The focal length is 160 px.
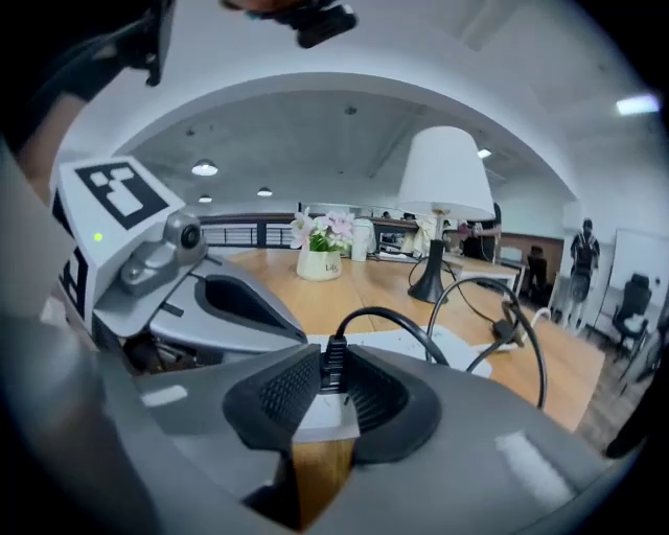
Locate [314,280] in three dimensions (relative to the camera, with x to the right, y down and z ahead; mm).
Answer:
(-52, 34, 400)

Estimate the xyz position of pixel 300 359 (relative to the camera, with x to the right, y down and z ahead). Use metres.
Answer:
(-0.020, 0.054, 0.084)

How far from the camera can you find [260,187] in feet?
15.696

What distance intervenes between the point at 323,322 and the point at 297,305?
2.68 inches

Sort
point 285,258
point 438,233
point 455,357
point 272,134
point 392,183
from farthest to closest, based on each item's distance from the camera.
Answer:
point 392,183
point 272,134
point 285,258
point 438,233
point 455,357

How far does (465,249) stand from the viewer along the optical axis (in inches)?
63.86

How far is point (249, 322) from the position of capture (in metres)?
0.096

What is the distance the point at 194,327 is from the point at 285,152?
15.981ft

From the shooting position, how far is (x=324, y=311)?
25.6 cm

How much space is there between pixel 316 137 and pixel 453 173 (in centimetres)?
410.6

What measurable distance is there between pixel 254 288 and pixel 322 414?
0.370 feet

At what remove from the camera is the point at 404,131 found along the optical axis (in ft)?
8.497

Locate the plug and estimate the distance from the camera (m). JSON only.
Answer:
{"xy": [332, 365], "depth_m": 0.102}

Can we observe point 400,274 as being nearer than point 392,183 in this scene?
Yes

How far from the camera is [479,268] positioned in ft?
3.204

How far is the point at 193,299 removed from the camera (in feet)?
0.261

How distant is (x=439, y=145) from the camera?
214 millimetres

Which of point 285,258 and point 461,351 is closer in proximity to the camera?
point 461,351
